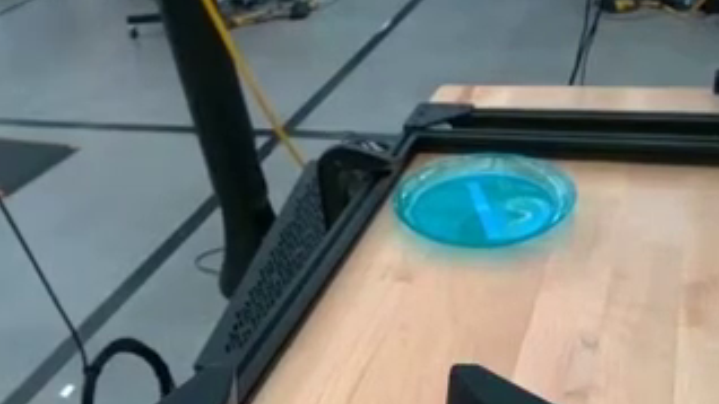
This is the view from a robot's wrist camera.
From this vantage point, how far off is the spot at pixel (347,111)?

about 3.203 m

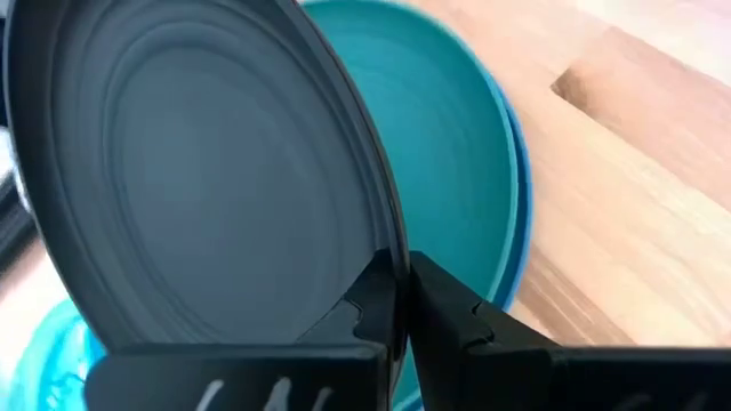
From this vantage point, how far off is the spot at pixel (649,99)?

about 0.181 m

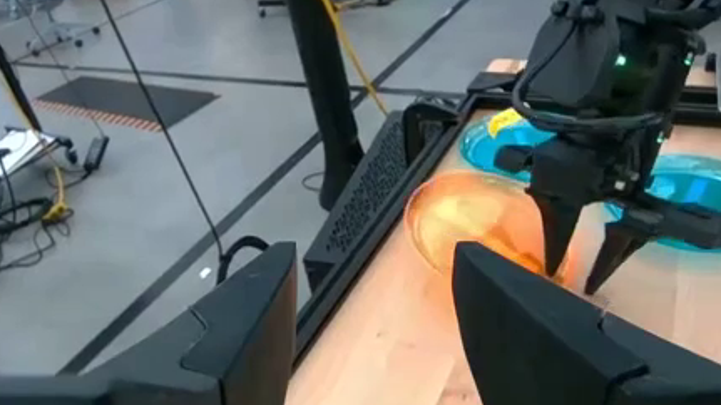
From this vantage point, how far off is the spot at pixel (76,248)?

about 2.158 m

